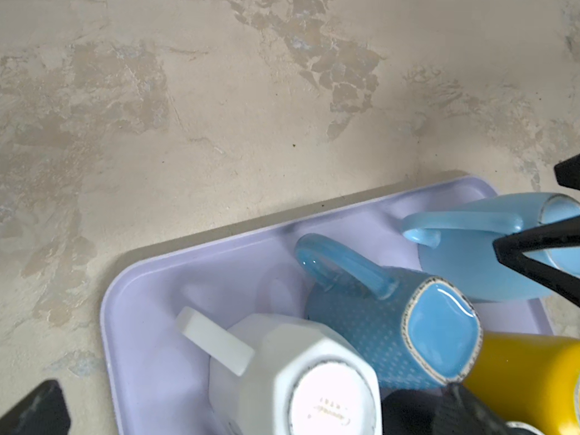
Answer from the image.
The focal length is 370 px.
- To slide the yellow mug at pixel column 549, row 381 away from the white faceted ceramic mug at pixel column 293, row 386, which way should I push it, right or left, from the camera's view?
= right
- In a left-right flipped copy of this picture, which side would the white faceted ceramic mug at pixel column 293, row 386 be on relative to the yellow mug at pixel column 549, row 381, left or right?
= right
